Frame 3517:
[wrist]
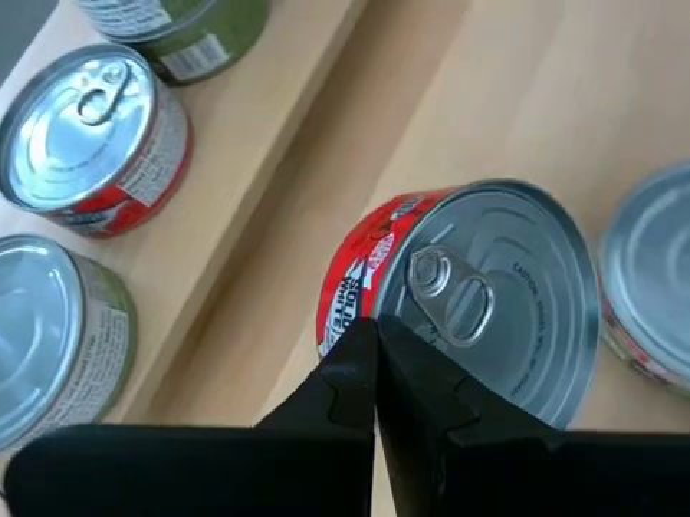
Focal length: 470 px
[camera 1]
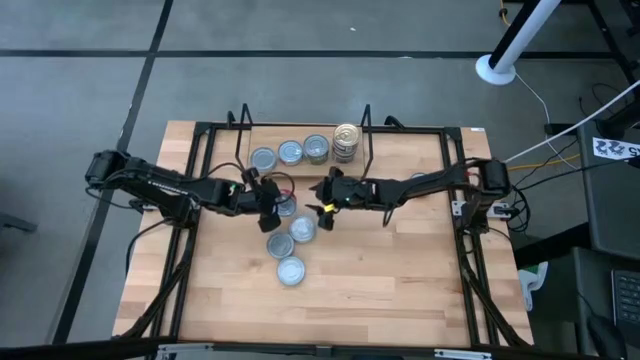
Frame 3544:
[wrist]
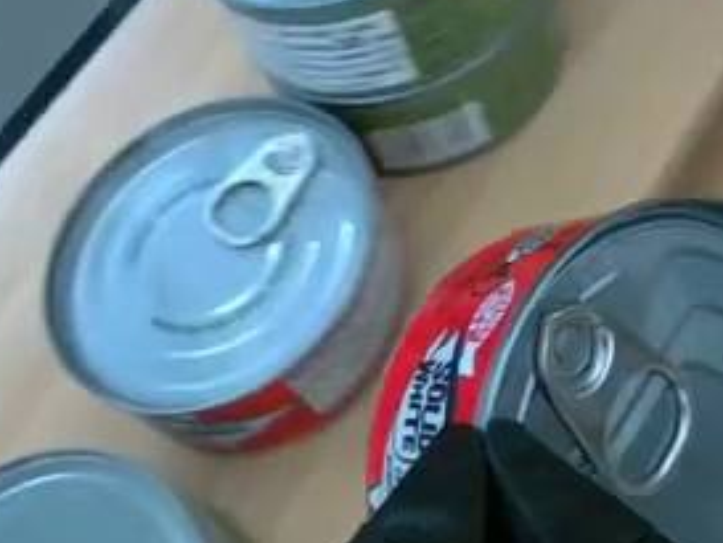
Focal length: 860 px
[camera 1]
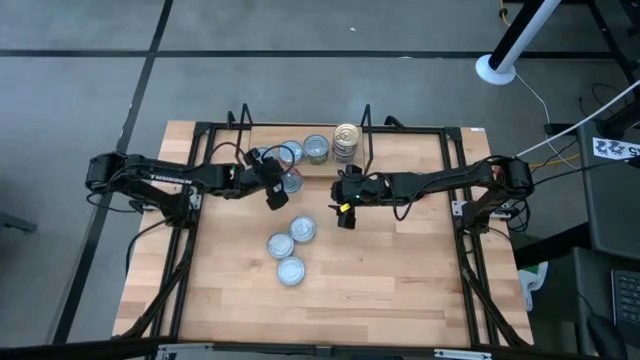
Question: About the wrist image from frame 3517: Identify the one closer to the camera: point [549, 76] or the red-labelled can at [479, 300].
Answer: the red-labelled can at [479, 300]

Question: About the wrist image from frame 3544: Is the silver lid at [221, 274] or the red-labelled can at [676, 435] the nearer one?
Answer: the red-labelled can

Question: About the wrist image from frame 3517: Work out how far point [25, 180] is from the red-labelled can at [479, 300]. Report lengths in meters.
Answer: ~0.193 m

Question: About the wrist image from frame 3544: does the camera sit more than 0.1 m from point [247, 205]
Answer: yes

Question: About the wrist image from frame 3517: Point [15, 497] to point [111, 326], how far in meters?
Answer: ~0.157 m

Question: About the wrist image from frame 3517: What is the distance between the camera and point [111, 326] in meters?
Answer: ~0.178 m

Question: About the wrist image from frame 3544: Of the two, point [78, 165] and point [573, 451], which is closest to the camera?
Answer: point [573, 451]

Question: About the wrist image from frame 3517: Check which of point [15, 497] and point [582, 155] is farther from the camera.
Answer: point [582, 155]

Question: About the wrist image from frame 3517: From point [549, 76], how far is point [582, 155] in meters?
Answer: ~0.048 m

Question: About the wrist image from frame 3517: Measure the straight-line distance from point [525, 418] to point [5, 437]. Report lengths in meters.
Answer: ~0.172 m

